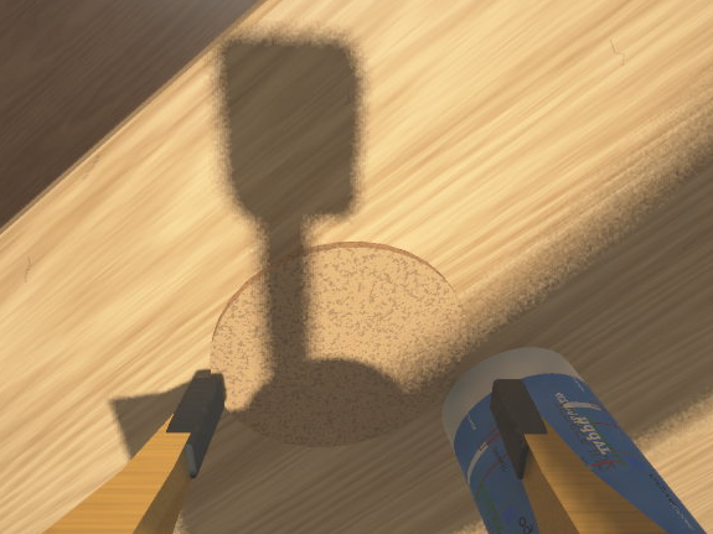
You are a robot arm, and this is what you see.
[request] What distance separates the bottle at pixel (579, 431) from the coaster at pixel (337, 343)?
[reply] approximately 0.084 m
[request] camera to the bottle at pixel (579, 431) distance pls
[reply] approximately 0.156 m
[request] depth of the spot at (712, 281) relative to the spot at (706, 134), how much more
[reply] approximately 0.036 m
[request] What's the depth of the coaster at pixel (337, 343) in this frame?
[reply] approximately 0.168 m
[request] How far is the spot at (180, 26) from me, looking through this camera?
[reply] approximately 0.881 m
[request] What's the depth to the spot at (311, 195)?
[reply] approximately 0.142 m
